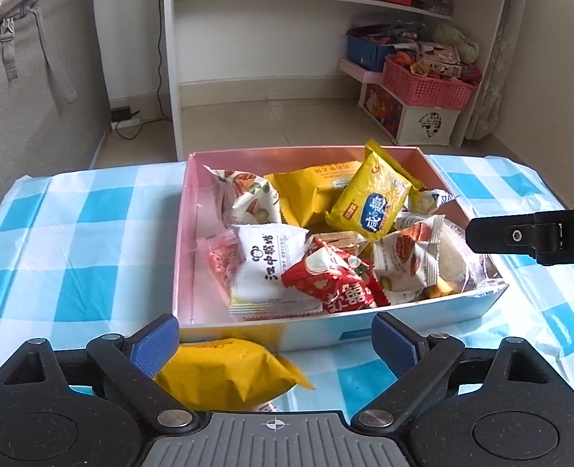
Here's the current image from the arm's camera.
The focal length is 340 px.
<question>Between the spot at pixel (272, 170) and the pink snack box seen at (184, 230), which is at greater depth?</question>
<answer>the spot at pixel (272, 170)</answer>
<question>How far does the spot at pixel (558, 224) lie from the point of view of this shot? Use millimetres.</question>
<answer>100 millimeters</answer>
<question>Would the red packet seen at (334, 281) be farther from the viewpoint than the spot at pixel (548, 223)? Return a boolean.</question>
<answer>true</answer>
<question>Camera-to-checked tablecloth seen at (60, 239) range? Use millimetres.</question>
<answer>293 millimeters</answer>
<question>What's the z-distance of the white packet seen at (269, 267) from the camera? Use millimetres.</question>
<answer>241 millimeters</answer>
<question>The spot at pixel (440, 34) or the yellow biscuit packet seen at (370, 198): which one is farther away from the camera?</question>
<answer>the spot at pixel (440, 34)</answer>
<question>Looking at this photo, what's the depth of the spot at pixel (236, 298)? Use millimetres.</question>
<answer>233 millimeters</answer>
